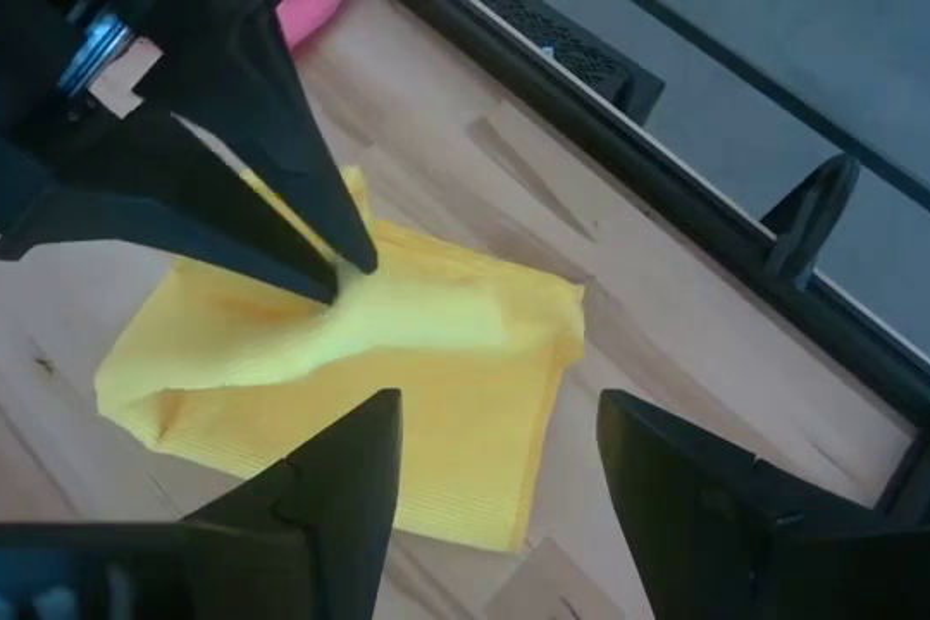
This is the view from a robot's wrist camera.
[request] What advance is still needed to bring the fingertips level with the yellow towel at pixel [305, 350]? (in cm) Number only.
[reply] 5.8
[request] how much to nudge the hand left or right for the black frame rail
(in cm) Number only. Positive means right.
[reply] 16.2
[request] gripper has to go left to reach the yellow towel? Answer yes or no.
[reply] Yes
